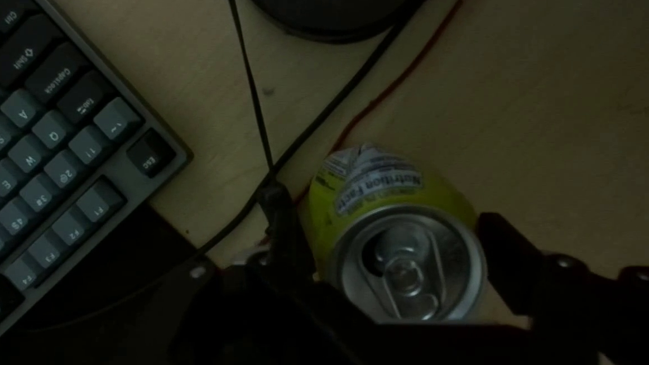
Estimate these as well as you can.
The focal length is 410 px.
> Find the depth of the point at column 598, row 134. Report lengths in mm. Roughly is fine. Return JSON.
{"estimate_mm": 250}
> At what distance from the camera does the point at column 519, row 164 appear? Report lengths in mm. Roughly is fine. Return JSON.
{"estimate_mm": 252}
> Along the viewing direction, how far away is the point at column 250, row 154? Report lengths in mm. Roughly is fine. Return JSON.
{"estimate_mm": 246}
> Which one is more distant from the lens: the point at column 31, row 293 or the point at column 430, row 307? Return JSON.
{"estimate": "point at column 31, row 293"}
